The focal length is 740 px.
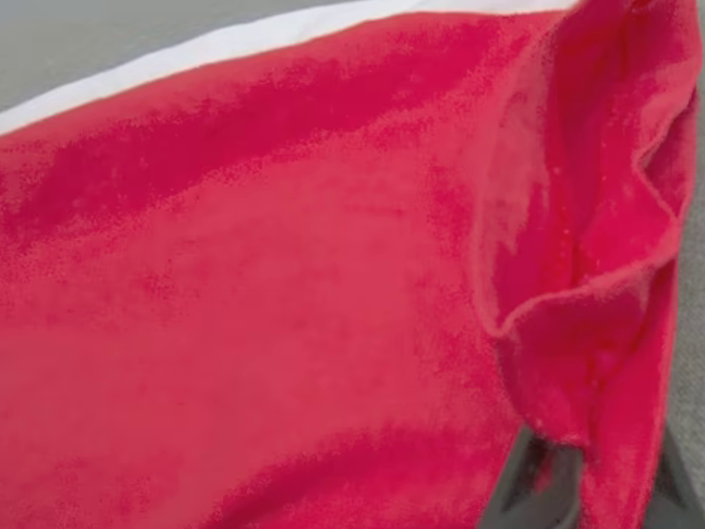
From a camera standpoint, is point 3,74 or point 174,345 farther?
point 3,74

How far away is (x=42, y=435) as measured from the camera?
163mm

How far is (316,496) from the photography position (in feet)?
0.40

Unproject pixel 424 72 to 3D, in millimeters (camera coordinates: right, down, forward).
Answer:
(18, -47, 189)

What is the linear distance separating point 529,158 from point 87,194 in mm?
117

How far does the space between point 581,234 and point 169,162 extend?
0.11 m

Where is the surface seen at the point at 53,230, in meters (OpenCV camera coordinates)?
(-0.071, -0.008, 0.212)

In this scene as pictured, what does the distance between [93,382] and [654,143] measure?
122 millimetres

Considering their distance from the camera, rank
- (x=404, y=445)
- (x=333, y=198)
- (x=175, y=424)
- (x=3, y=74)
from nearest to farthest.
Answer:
(x=404, y=445)
(x=175, y=424)
(x=333, y=198)
(x=3, y=74)

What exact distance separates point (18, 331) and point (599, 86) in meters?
0.14

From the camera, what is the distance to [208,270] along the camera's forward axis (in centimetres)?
18.0

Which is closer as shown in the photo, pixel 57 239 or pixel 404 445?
pixel 404 445

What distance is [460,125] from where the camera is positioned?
0.581 feet

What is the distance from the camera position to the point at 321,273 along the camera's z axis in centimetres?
16.3

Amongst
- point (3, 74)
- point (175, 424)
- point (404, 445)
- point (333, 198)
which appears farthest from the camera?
point (3, 74)

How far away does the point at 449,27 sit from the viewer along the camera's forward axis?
0.613 feet

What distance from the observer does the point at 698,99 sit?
148mm

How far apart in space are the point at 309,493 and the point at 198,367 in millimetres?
45

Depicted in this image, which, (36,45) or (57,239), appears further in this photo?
(36,45)

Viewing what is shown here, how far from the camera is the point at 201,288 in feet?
0.58

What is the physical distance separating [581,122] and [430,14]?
0.06 metres

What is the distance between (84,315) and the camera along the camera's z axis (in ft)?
0.61

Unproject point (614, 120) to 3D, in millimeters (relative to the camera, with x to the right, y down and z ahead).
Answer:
(54, -31, 153)
